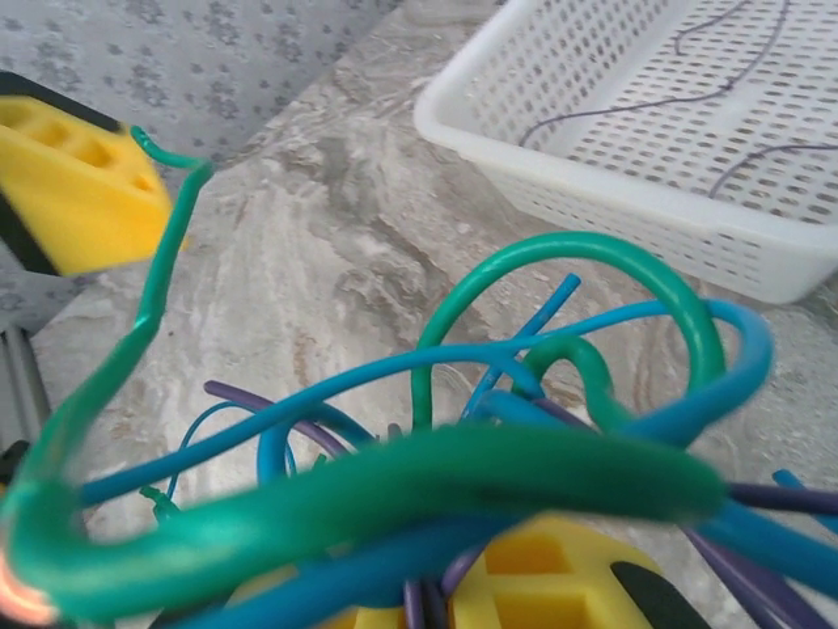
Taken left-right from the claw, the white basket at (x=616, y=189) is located 8.6 centimeters right.
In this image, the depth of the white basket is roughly 22.6 centimeters.
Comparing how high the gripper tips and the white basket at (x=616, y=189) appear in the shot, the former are lower.
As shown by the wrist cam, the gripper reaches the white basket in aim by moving up.
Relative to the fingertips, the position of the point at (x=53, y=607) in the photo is lower.
